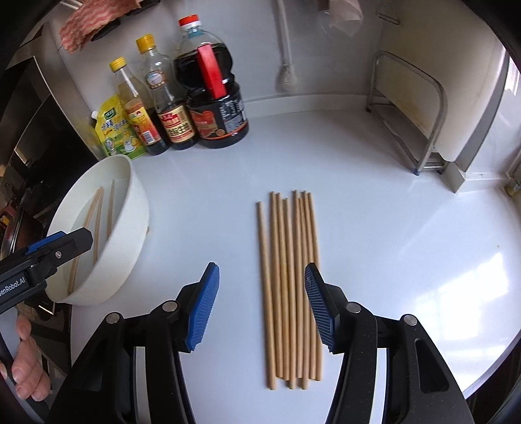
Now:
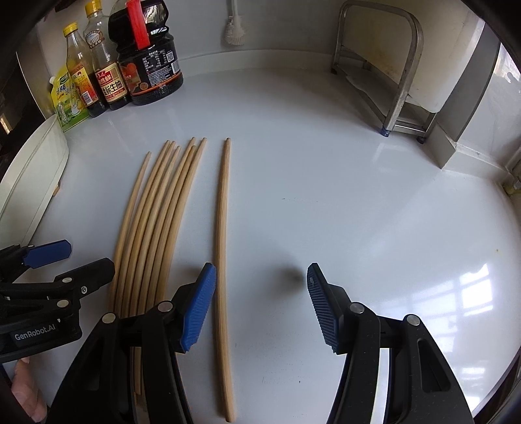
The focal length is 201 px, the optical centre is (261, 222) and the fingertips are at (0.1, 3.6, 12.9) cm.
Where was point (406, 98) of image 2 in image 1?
[432, 150]
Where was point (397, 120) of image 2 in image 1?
[424, 162]
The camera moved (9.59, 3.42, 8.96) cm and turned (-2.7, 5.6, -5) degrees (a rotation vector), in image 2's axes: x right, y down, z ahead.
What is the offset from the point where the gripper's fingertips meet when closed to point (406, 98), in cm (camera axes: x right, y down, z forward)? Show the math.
Same point in image 1: (432, 150)
Lens distortion: too large to triangulate
Depth ≈ 14.4 cm
Right of the camera ≈ 15.8 cm
Down from the camera ≈ -13.5 cm
From the fingertips = (right, down, depth) - fingertips = (15.8, -13.5, 14.4) - (0.1, 3.6, 12.9) = (15.7, -17.1, 1.5) cm
Between the fingers? no
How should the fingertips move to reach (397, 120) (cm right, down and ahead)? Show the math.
Same point in image 1: (424, 162)
Lens distortion: too large to triangulate
Depth ≈ 18.2 cm
Right of the camera ≈ 16.8 cm
Down from the camera ≈ -12.6 cm
From the fingertips = (right, down, depth) - fingertips = (16.8, -12.6, 18.2) - (0.1, 3.6, 12.9) = (16.7, -16.2, 5.3) cm
Between the fingers? no
